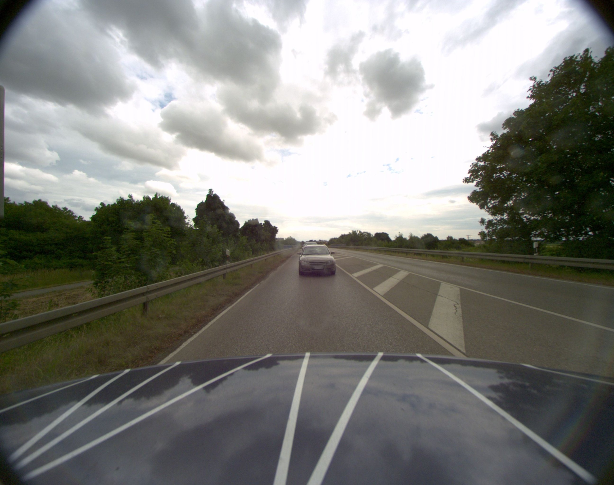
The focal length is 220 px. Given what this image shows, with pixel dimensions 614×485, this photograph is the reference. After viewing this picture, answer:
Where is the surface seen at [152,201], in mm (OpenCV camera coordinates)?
(-18954, -5284, 26197)

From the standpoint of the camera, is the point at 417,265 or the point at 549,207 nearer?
the point at 549,207

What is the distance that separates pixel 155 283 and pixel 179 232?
23.2m

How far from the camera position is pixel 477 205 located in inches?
580

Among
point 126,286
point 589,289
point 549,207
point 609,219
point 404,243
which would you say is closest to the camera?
point 126,286

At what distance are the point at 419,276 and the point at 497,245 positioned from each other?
26.0ft

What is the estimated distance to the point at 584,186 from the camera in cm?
813

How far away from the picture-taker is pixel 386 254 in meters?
24.1

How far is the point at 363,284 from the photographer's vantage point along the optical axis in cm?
834

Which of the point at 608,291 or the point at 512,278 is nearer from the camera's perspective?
the point at 608,291

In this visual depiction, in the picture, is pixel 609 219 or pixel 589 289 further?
pixel 609 219

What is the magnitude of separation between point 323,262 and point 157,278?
6293 mm

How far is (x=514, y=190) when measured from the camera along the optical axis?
431 inches

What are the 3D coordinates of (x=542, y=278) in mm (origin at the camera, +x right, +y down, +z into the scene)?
(8835, 1257, 8128)

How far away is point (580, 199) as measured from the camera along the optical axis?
840 centimetres

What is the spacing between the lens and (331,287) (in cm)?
789

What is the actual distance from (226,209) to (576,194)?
24743 millimetres

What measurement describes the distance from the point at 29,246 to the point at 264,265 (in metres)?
32.8

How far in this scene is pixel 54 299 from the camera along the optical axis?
14.6 m

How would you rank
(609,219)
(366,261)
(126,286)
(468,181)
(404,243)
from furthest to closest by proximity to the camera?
(404,243) > (366,261) > (468,181) > (609,219) > (126,286)

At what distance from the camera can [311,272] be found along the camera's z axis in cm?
949

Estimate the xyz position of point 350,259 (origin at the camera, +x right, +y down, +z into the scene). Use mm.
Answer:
(3905, 1317, 19709)

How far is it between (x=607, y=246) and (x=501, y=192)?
4234 millimetres
